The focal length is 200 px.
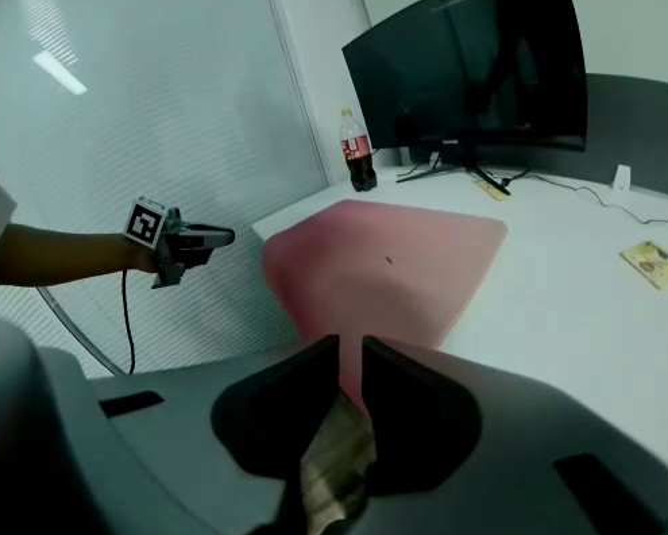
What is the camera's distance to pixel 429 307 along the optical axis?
21.0 centimetres

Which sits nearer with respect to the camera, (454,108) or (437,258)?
(437,258)

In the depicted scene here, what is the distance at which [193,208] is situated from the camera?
1.900 feet

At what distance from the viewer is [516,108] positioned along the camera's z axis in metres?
0.238

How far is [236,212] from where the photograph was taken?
662 millimetres

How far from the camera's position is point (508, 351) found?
14.0cm

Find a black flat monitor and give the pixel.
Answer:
(472, 64)

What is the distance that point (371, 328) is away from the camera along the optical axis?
8.54 inches

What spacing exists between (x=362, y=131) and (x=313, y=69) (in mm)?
404

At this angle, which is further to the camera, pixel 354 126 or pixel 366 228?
pixel 354 126

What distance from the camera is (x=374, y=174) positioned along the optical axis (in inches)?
23.06

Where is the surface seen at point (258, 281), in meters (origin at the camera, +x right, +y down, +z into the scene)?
(-0.300, 0.059, 0.796)

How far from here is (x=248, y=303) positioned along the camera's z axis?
2.646ft

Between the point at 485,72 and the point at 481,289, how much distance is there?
0.442 m

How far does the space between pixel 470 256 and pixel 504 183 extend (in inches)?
11.62

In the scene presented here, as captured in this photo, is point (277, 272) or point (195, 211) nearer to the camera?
point (277, 272)

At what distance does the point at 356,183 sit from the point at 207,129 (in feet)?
1.694

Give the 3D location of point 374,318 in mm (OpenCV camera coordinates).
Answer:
(45, 58, 227)
